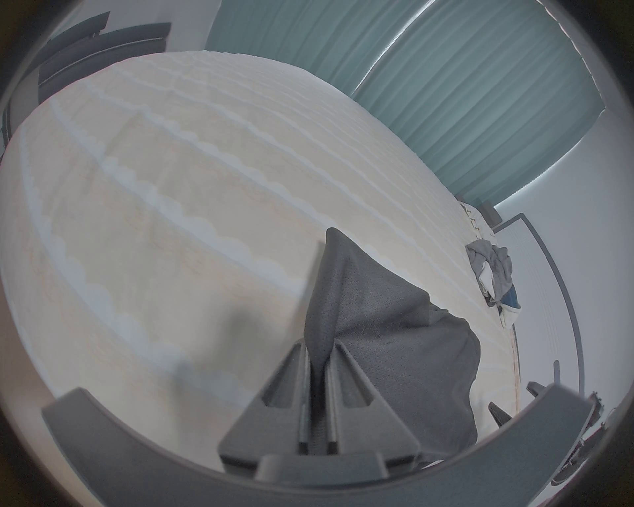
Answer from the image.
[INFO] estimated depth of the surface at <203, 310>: 8.4 cm
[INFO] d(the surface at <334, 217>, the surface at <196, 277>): 13.8 cm
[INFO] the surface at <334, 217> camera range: 17.8 cm
